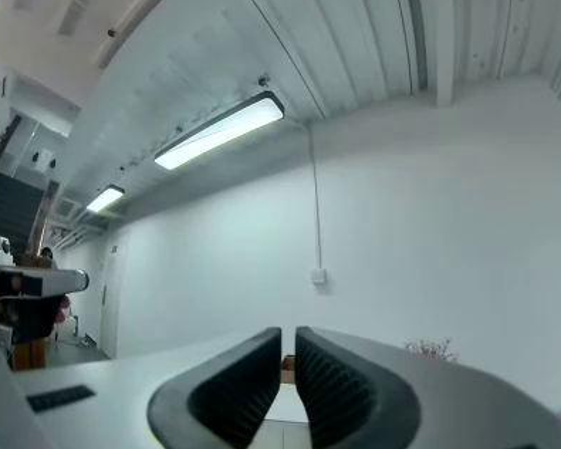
Input: Given point (171, 262) and point (456, 117), return the one closer to the camera.
[A] point (171, 262)
[B] point (456, 117)
Output: B
Input: How far is point (182, 130) from where the picture was taken?
[A] 1.6 ft
[B] 3.1 ft
[C] 11.3 ft
[D] 5.9 ft
Output: D
Input: Estimate the true distance between point (456, 117) and point (254, 83).
[A] 2.7 ft
[B] 4.7 ft
Output: B
Input: Farther one, point (121, 318) or point (334, 137)?
[A] point (121, 318)
[B] point (334, 137)
Output: A
Input: What's the camera's distance to point (254, 83)?
[A] 0.7 ft
[B] 4.5 ft
[C] 2.5 ft
[D] 1.4 ft
Output: B
